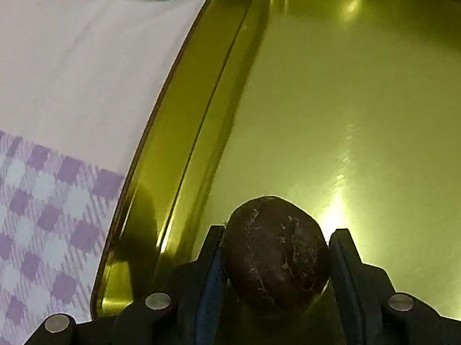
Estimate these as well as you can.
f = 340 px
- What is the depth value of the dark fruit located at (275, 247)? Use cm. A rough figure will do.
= 10
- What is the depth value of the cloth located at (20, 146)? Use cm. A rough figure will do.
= 16
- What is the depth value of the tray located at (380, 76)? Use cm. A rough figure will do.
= 17
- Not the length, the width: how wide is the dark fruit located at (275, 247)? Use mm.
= 34
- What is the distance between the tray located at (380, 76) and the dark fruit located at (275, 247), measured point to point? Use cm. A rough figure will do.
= 11
